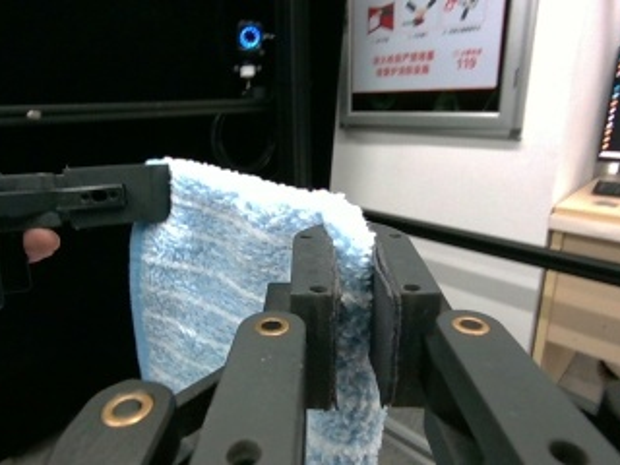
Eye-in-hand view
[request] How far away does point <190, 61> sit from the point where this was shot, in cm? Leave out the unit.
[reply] 119.2
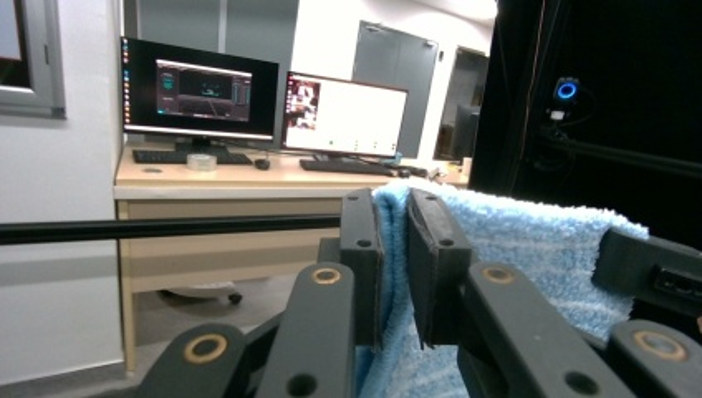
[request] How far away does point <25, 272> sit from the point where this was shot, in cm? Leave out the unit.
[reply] 105.0
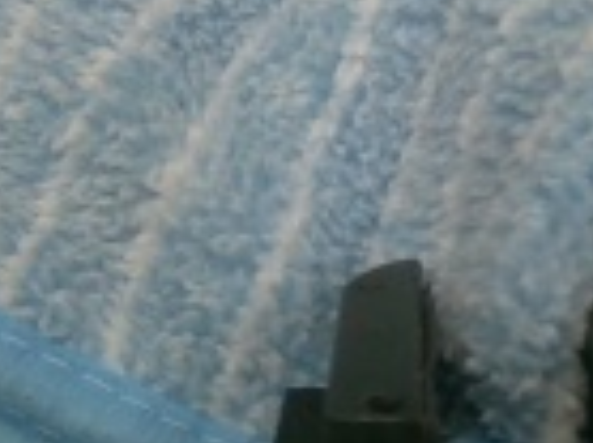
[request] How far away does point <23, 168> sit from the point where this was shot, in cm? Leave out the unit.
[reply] 10.9
